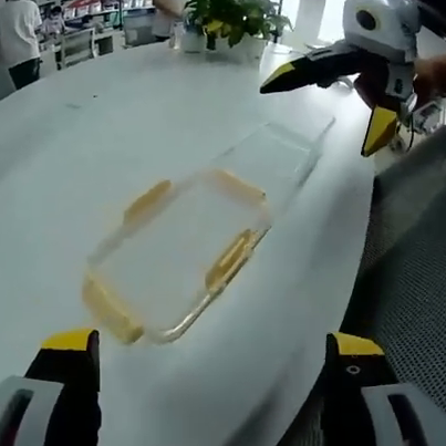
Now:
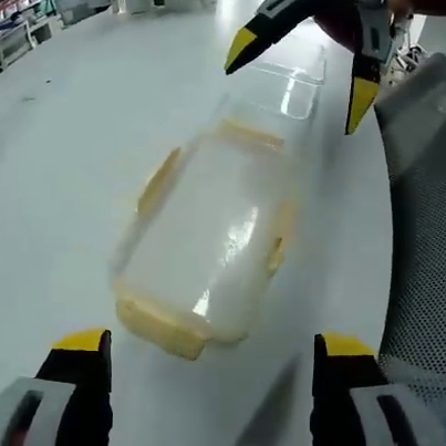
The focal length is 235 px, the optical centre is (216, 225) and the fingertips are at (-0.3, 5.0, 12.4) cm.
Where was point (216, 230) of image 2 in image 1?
[181, 252]
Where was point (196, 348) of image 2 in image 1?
[130, 334]
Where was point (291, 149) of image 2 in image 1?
[272, 203]
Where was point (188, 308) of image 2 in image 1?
[138, 304]
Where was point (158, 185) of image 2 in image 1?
[144, 207]
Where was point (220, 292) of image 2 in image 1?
[169, 298]
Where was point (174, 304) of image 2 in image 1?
[128, 298]
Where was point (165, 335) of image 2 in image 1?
[112, 318]
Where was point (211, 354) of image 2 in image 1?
[144, 344]
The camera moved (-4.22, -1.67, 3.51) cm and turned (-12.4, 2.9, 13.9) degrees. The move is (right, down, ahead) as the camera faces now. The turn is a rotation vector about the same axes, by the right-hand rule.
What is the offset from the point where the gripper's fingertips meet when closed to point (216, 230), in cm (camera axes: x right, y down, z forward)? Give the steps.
Match in image 1: (181, 252)
Lens distortion: small
Corrected for the turn = (181, 252) rotated by (12.4, -2.9, -13.9) degrees = (170, 211)
Parallax in x = 170 − 216 = -46 px
Pixels from centre = 170 − 216 = -46 px
Depth = (focal length × move right − pixels from centre × move ahead) / parallax = (235 × (-4.22) − (-46) × 3.51) / (-46) = (-991.7 − (-161.46)) / (-46) = -830.24 / (-46) = 18.0 cm
Right of the camera = (x − centre x) × depth / focal length = (216 − 216) × 18.0 / 235 = 0.0 cm
Down from the camera = (y − centre y) × depth / focal length = (230 − 225) × 18.0 / 235 = 0.4 cm
From the fingertips = (right, down, depth) − fingertips = (0.0, 0.4, 18.0) − (-0.3, 5.0, 12.4) = (0.3, -4.6, 5.6) cm
If I closed now, would that point be between the fingertips? no
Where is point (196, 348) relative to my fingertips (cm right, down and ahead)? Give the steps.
Match in image 1: (130, 334)
Lens distortion: too large to triangulate
Estimated depth ≈ 14.2 cm
Right of the camera ≈ -1.3 cm
Down from the camera ≈ 8.2 cm
From the fingertips = (right, down, depth) − fingertips = (-1.3, 8.2, 14.2) − (-0.3, 5.0, 12.4) = (-1.0, 3.2, 1.8) cm
If I closed now, would that point be between the fingertips? no
